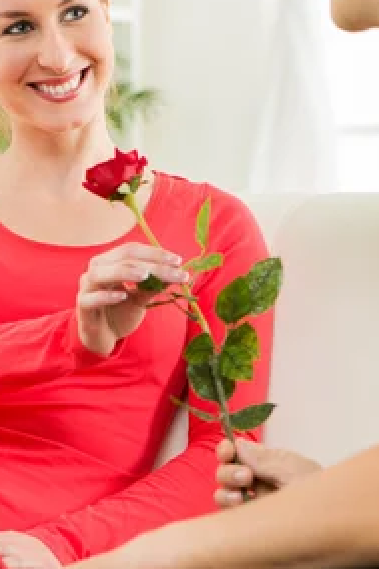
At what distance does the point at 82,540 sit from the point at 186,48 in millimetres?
2987

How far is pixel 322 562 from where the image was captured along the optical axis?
144cm

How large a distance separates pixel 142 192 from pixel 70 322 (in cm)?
37

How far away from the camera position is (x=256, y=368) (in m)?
2.23

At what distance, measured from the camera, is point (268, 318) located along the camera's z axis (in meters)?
2.29

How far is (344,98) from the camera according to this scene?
15.2 feet

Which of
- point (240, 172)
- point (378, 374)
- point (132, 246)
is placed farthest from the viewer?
point (240, 172)

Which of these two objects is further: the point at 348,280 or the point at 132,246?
the point at 348,280

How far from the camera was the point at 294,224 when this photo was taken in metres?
2.40

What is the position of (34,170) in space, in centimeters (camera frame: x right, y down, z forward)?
(-19, -14, 241)

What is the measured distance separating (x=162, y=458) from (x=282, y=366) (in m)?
0.18

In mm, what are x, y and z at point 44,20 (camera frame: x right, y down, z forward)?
(-179, -326, 2362)

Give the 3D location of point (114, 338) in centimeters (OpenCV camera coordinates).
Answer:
(-8, 6, 205)

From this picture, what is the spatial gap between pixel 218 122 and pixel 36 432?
2699 millimetres

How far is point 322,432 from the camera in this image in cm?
225

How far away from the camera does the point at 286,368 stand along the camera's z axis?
2305 millimetres

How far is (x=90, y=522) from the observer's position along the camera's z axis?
6.98 feet

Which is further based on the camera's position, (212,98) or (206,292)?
(212,98)

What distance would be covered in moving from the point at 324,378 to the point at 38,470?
1.16 ft

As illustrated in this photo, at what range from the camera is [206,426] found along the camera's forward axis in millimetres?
2246

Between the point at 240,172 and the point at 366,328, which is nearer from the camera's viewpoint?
the point at 366,328

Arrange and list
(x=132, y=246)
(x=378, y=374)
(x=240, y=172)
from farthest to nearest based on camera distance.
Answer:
(x=240, y=172)
(x=378, y=374)
(x=132, y=246)

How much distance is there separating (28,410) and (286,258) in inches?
15.0
